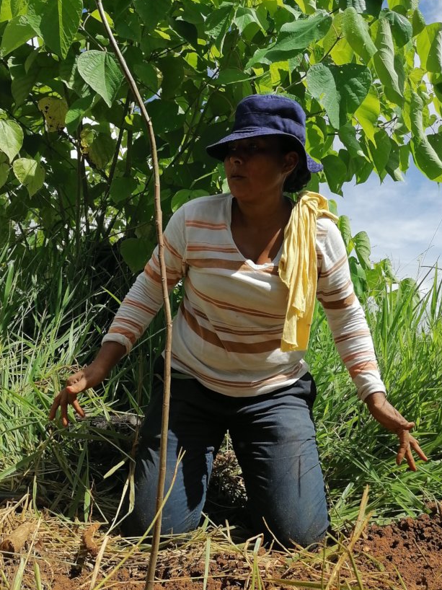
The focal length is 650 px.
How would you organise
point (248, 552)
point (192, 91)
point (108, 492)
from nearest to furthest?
point (248, 552), point (108, 492), point (192, 91)

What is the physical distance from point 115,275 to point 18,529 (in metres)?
1.31

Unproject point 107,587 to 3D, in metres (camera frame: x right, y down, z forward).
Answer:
(-0.26, 0.66, 1.49)

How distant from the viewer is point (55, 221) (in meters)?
2.89

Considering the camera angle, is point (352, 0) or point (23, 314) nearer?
point (352, 0)

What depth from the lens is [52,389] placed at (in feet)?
7.39

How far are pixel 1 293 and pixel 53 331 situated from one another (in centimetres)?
33

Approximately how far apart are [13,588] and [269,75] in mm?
1768

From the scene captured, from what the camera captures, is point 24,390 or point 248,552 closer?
point 248,552

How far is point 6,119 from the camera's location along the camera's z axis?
2.47m

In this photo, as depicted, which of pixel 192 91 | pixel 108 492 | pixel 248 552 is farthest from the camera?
pixel 192 91

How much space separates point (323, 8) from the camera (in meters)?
2.16

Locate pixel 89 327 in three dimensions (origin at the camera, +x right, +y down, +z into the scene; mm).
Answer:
(-537, 131, 2694)

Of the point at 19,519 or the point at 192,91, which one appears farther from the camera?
the point at 192,91

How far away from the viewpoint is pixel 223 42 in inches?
87.7

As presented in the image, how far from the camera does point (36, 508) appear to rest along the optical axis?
1849mm

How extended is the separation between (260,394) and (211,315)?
0.94 ft

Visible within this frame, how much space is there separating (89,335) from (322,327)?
95 cm

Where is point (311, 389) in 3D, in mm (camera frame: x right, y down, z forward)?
(298, 311, 2139)

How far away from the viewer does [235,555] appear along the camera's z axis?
5.68 ft

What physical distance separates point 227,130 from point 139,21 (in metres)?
0.47

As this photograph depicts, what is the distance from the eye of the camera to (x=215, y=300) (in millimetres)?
1978

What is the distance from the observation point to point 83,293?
2702 millimetres
